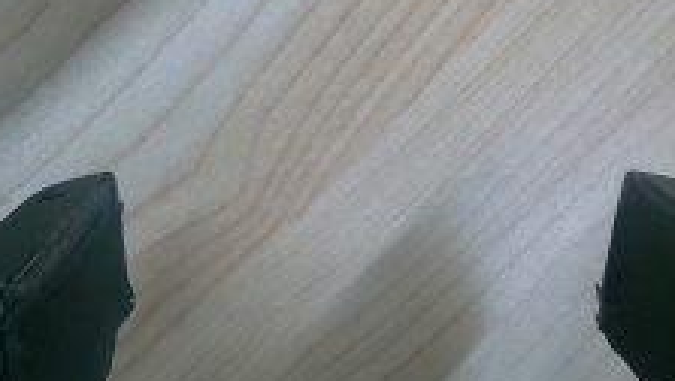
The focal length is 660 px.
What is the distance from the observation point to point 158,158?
4.58 inches

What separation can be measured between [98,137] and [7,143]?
15 millimetres

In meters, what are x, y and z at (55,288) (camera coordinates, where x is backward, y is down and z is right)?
(-0.074, 0.011, -0.032)

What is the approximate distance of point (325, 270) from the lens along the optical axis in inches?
4.67

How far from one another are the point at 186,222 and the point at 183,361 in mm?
24

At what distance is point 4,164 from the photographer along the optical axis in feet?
0.364

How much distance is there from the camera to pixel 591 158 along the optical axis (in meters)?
0.133

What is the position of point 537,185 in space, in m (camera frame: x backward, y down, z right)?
(-0.130, -0.001, 0.039)

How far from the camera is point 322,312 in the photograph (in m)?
0.117

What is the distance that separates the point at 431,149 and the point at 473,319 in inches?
1.30

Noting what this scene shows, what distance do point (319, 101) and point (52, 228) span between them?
5.9 cm

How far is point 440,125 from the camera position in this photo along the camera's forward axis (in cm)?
12.8

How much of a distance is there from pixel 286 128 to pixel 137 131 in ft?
0.087

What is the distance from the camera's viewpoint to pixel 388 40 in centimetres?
12.9

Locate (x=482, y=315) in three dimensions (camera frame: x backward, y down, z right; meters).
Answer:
(-0.123, 0.024, 0.027)

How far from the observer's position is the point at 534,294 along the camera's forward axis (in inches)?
4.95

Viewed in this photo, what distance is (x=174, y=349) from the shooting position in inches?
4.38

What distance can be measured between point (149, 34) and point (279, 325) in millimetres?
57
